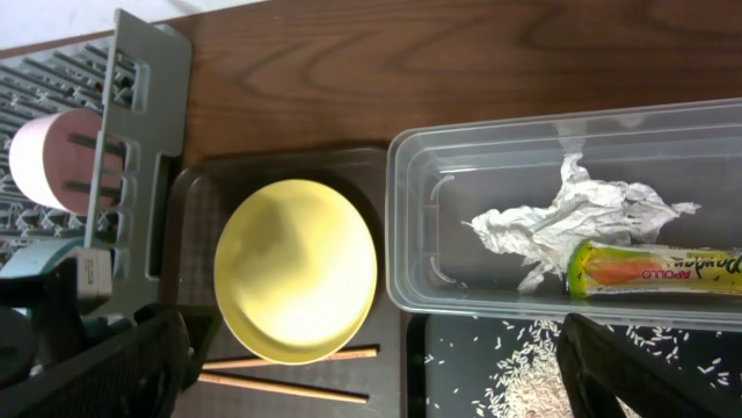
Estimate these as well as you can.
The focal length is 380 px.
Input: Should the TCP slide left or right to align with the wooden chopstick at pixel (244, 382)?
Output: Left
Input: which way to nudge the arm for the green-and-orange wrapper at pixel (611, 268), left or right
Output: Right
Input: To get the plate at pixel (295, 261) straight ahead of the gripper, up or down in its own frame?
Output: Down
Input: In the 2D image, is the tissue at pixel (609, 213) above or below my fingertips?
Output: Above
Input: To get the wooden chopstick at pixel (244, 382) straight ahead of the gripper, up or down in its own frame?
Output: Down
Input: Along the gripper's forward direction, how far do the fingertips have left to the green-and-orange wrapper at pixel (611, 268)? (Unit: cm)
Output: 17.1 centimeters
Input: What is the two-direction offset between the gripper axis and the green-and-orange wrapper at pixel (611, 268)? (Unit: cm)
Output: Right by 18.6 centimeters, then down by 9.1 centimeters
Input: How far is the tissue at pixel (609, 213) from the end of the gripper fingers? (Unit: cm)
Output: 27.9 centimeters
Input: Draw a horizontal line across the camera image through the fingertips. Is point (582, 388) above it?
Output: No
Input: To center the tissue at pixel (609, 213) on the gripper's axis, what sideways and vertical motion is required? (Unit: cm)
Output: Right by 19.0 centimeters, then down by 5.6 centimeters
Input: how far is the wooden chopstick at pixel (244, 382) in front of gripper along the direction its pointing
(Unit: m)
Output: 0.214 meters
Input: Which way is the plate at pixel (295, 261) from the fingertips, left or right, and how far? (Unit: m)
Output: Left by 0.080 meters
